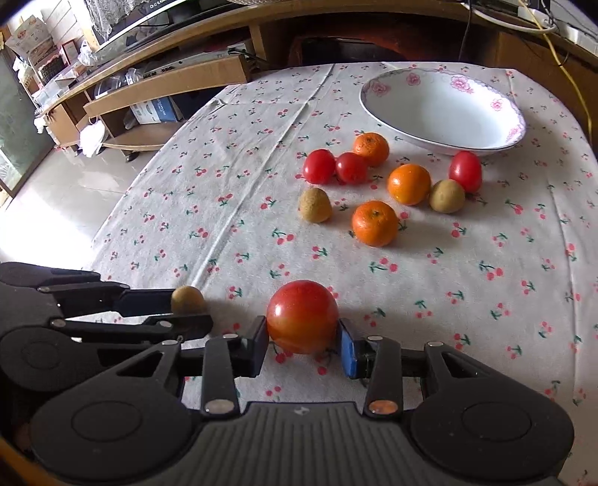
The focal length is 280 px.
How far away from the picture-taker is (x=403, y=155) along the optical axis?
242mm

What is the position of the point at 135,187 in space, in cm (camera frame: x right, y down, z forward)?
(-21.3, -9.3, 30.3)

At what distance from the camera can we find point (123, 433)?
0.132 feet

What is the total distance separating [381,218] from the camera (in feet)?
0.592

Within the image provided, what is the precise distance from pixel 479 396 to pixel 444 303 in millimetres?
121

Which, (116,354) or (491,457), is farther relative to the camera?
(116,354)

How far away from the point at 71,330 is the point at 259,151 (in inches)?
9.95

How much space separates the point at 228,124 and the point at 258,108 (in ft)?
0.156

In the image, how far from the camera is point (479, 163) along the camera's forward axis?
18.3 centimetres

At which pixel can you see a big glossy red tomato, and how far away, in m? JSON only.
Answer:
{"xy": [302, 315], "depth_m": 0.127}

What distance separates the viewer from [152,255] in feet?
0.782

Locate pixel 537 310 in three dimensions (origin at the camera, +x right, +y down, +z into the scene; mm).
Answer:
(166, 36, 140)

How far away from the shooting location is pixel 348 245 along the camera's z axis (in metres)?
0.203

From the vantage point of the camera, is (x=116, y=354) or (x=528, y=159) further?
(x=528, y=159)

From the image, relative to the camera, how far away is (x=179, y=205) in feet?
0.870

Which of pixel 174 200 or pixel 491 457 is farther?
pixel 174 200

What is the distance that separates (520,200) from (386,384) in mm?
226

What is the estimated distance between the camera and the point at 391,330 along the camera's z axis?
16.4 centimetres
